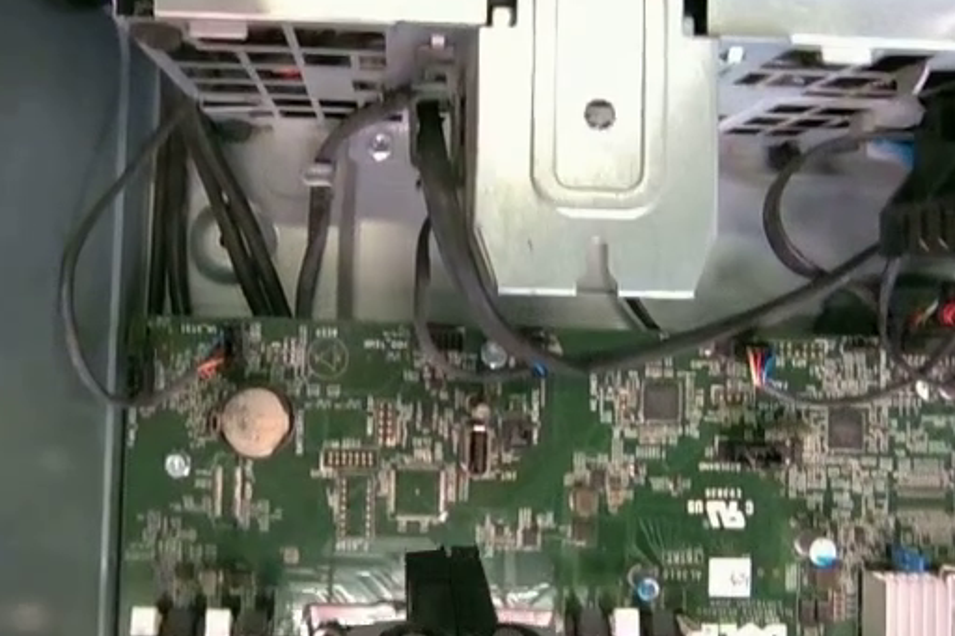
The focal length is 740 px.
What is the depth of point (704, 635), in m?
0.206
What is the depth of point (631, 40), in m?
0.146
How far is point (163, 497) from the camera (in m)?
0.221
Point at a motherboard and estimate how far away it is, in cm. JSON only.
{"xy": [657, 500], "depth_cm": 22.5}
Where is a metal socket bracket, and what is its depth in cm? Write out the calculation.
Location: (595, 71)
Endpoints: (479, 73), (716, 79)
Size in the image = √((716 - 479)² + (79 - 73)²) = 237 px
Actual size ≈ 4.7 cm
Depth = focal length · actual size / size in the image = 740 · 4.7 / 237 = 14.7 cm
